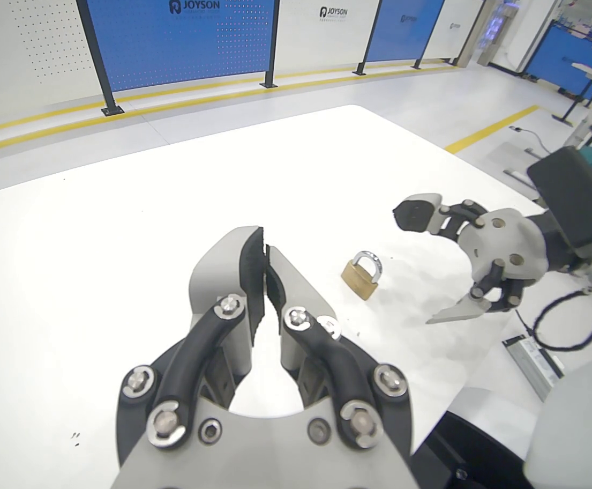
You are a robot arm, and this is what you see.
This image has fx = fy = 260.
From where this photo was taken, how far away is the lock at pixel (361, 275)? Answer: Estimated at 31.7cm.
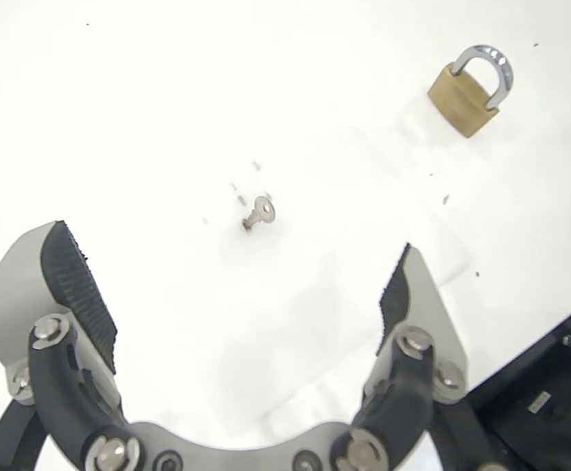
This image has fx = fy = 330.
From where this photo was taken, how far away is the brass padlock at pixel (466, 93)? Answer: Estimated at 22.0cm.
